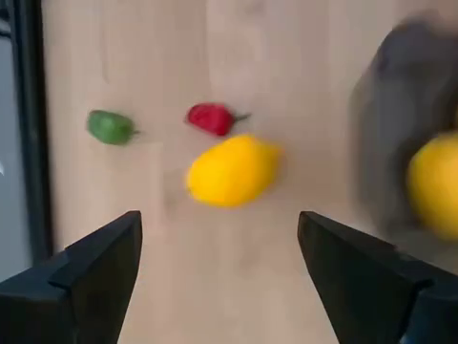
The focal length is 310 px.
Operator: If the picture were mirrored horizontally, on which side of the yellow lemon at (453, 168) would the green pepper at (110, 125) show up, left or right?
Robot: Right
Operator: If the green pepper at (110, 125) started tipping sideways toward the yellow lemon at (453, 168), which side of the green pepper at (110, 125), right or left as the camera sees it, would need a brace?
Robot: Right
